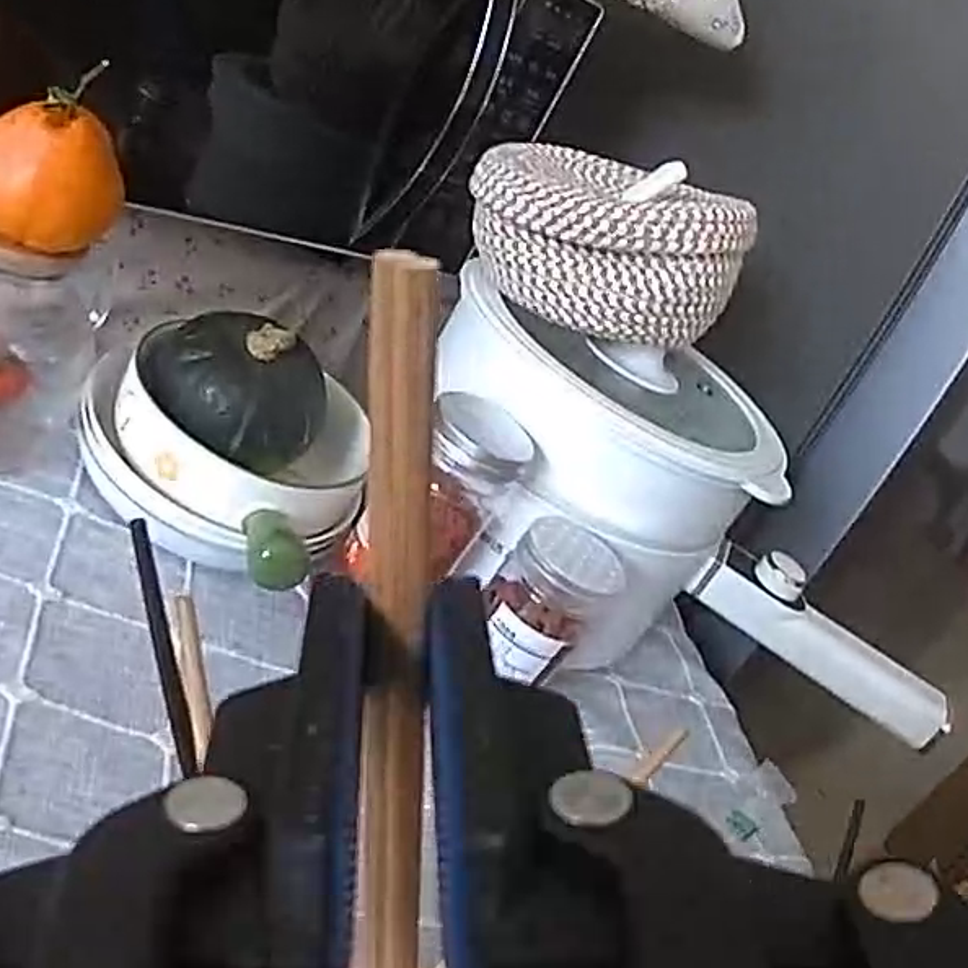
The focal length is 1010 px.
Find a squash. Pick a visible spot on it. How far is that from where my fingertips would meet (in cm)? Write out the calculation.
Where the fingertips would meet: pixel (391, 617), depth ≈ 13.1 cm
Squash: pixel (233, 378), depth ≈ 52.3 cm
Ahead = object depth − fingertip depth = 52.3 − 13.1 = 39.2 cm
Right of the fingertips ≈ -8.3 cm
Down from the fingertips ≈ -2.3 cm
Straight-line distance = √(ahead² + right² + down²) = √(39.2² + (-8.3)² + (-2.3)²) = 40.1 cm
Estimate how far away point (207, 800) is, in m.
0.077
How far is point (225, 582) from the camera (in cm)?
52.7
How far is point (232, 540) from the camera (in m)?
0.497
